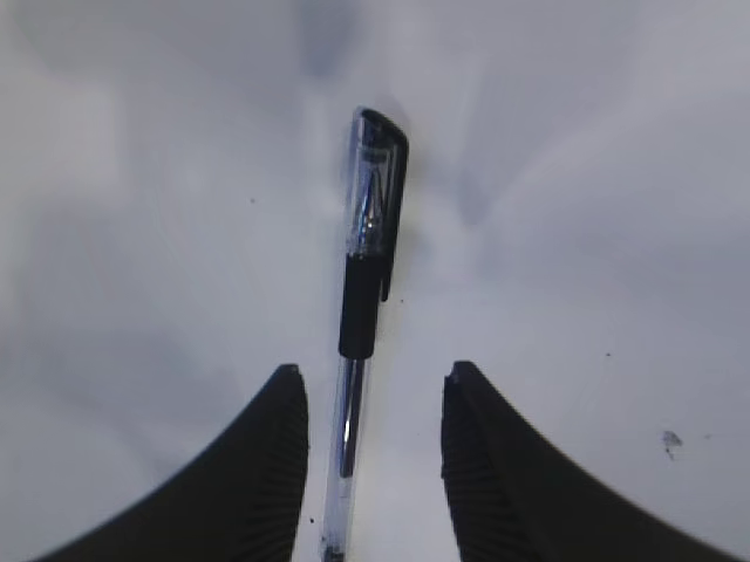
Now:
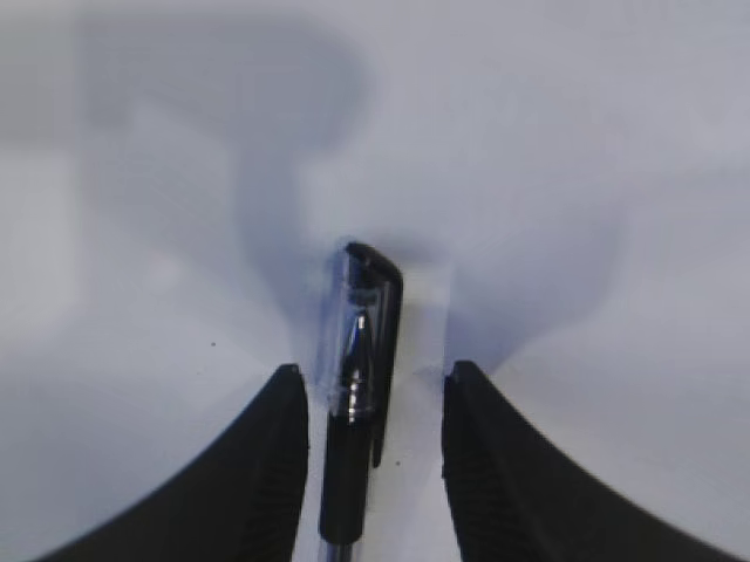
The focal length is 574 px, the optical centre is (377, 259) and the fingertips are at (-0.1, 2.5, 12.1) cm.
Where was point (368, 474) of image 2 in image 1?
[378, 306]
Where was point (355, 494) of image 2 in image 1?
[368, 317]
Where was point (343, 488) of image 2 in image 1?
[358, 314]
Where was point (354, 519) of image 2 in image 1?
[366, 339]
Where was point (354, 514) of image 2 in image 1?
[366, 335]
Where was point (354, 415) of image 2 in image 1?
[366, 253]
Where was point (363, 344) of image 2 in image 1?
[375, 196]
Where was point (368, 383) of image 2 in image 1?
[378, 229]
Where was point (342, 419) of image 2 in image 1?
[358, 256]
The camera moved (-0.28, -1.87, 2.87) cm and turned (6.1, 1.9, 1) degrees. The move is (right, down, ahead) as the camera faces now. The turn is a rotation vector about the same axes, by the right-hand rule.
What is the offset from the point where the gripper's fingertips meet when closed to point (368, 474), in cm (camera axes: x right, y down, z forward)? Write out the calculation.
Match in image 1: (378, 306)
Lens distortion: small
With the camera's turn undone = (378, 306) rotated by (-6.1, -1.9, -1) degrees = (360, 368)
Disparity in y = 368 − 474 = -106 px
Pixels from centre = 368 − 259 = 109 px
Depth = (focal length × move down − pixels from centre × move ahead) / disparity = (574 × (-1.87) − 109 × 2.87) / (-106) = (-1073.38 − 312.83) / (-106) = -1386.21 / (-106) = 13.1 cm
Right of the camera = (x − centre x) × depth / focal length = (368 − 377) × 13.1 / 574 = -0.2 cm
Down from the camera = (y − centre y) × depth / focal length = (474 − 259) × 13.1 / 574 = 4.9 cm
From the fingertips = (right, down, depth) − fingertips = (-0.2, 4.9, 13.1) − (-0.1, 2.5, 12.1) = (-0.1, 2.4, 1.0) cm
Would the fingertips close on that exact spot? no
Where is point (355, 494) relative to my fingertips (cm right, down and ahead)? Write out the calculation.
Match in image 1: (368, 317)
Lens distortion: small
With the camera's turn undone = (368, 317) rotated by (-6.1, -1.9, -1) degrees = (350, 380)
Disparity in y = 380 − 494 = -114 px
Pixels from centre = 380 − 259 = 121 px
Depth = (focal length × move down − pixels from centre × move ahead) / disparity = (574 × (-1.87) − 121 × 2.87) / (-114) = (-1073.38 − 347.27) / (-114) = -1420.65 / (-114) = 12.5 cm
Right of the camera = (x − centre x) × depth / focal length = (355 − 377) × 12.5 / 574 = -0.5 cm
Down from the camera = (y − centre y) × depth / focal length = (494 − 259) × 12.5 / 574 = 5.1 cm
From the fingertips = (right, down, depth) − fingertips = (-0.5, 5.1, 12.5) − (-0.1, 2.5, 12.1) = (-0.4, 2.6, 0.4) cm
Would the fingertips close on that exact spot? no
